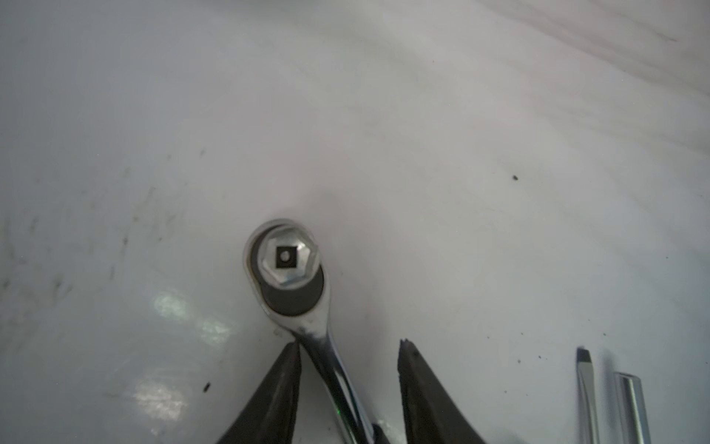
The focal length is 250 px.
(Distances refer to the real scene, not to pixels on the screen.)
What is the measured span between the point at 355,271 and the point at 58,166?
114 mm

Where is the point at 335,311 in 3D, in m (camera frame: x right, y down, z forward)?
(-0.007, 0.038, 0.105)

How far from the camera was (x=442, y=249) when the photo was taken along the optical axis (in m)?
0.122

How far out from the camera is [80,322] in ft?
0.274

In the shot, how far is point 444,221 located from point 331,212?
57 millimetres

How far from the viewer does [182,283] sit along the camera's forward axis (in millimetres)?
92

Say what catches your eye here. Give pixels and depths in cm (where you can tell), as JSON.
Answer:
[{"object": "red-handled ratchet wrench", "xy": [284, 261]}, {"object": "table", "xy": [461, 154], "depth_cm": 13.3}]

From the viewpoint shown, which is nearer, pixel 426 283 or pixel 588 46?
pixel 426 283

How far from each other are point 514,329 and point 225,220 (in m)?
0.146

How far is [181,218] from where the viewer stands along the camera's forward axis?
95mm

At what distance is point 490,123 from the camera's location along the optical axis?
0.464 ft

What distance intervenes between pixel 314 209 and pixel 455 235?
72mm

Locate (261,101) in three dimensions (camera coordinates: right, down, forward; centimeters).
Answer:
(-3.9, -4.7, 10.9)

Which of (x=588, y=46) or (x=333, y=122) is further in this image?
(x=588, y=46)

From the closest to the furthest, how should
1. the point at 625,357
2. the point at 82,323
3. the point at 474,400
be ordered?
the point at 82,323
the point at 474,400
the point at 625,357

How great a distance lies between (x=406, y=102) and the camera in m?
0.129

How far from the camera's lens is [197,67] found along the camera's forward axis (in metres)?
0.104

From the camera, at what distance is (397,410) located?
0.106m
